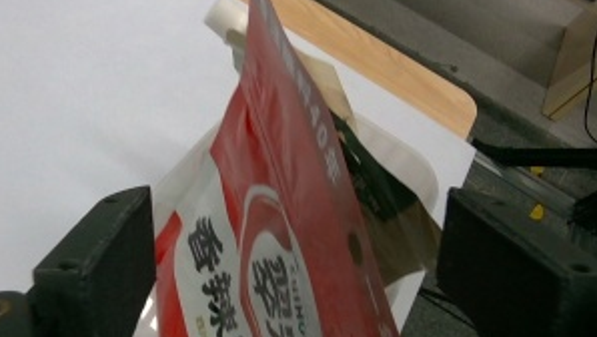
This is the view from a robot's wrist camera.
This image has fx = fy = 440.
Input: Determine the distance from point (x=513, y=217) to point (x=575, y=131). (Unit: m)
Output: roughly 1.66 m
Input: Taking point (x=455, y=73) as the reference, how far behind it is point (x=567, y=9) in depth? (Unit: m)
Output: roughly 0.41 m
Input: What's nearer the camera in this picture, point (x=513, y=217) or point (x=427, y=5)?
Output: point (x=513, y=217)
